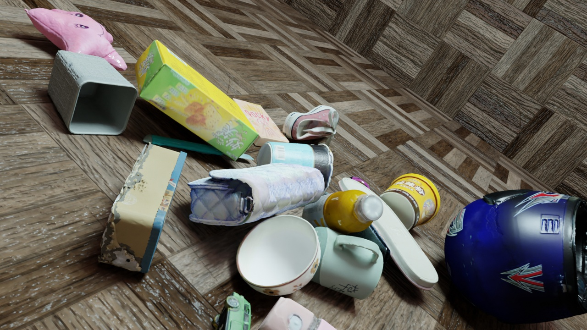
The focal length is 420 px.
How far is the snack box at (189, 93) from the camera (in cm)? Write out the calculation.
Edge pixels: (137, 60), (249, 147)
True span ≈ 25.5 cm
Span in pixels = sqrt((249 - 137)^2 + (147 - 60)^2) = 142 px
Distance = focal length * true span / span in pixels = 420 * 25.5 / 142 = 75.4 cm
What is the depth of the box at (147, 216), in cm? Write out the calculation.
Edge pixels: (161, 146), (121, 268)
True span ≈ 16.0 cm
Span in pixels = sqrt((161 - 121)^2 + (268 - 146)^2) = 128 px
Distance = focal length * true span / span in pixels = 420 * 16.0 / 128 = 52.5 cm
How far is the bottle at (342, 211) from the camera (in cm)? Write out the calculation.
Edge pixels: (302, 217), (383, 205)
True span ≈ 13.0 cm
Span in pixels = sqrt((383 - 302)^2 + (217 - 205)^2) = 82 px
Distance = focal length * true span / span in pixels = 420 * 13.0 / 82 = 66.6 cm
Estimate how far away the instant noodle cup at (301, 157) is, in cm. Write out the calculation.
Edge pixels: (260, 147), (332, 175)
True span ≈ 14.5 cm
Span in pixels = sqrt((332 - 260)^2 + (175 - 147)^2) = 77 px
Distance = focal length * true span / span in pixels = 420 * 14.5 / 77 = 79.1 cm
